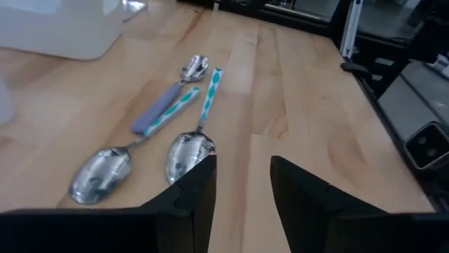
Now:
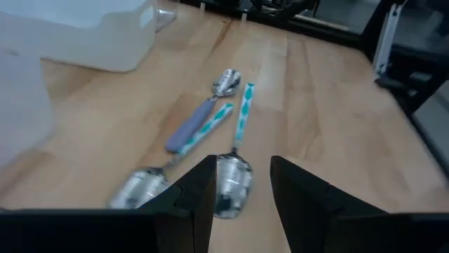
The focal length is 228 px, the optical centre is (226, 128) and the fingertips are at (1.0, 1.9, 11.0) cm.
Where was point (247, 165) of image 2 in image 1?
[212, 143]
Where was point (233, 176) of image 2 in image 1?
[198, 153]
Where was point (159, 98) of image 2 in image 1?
[126, 83]
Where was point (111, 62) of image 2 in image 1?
[75, 51]
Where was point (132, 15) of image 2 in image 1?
[95, 1]
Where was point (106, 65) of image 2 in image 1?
[70, 53]
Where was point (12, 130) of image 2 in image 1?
out of view
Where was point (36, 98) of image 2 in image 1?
out of view
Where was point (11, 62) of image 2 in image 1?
out of view
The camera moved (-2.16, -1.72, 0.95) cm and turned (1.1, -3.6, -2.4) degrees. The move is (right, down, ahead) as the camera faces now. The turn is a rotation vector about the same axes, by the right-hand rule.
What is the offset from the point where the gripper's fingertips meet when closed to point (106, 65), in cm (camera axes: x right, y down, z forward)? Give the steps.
In image 1: (70, 53)
Lens distortion: small, but there's too little parallax to triangulate reliably
Depth by eye ~ 29.2 cm
Right of the camera ~ -15.4 cm
Down from the camera ~ -8.3 cm
Offset = (right, down, depth) - fingertips = (-15.4, -8.3, 29.2) - (1.0, 1.9, 11.0) = (-16.4, -10.2, 18.2) cm
Would closing now pinch that exact spot? no
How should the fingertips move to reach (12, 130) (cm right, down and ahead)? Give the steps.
In image 1: out of view, so can't triangulate
Depth by eye ~ 19.3 cm
Right of the camera ~ -18.3 cm
Down from the camera ~ 0.1 cm
Offset = (right, down, depth) - fingertips = (-18.3, 0.1, 19.3) - (1.0, 1.9, 11.0) = (-19.3, -1.8, 8.3) cm
Would closing now pinch that exact spot? no
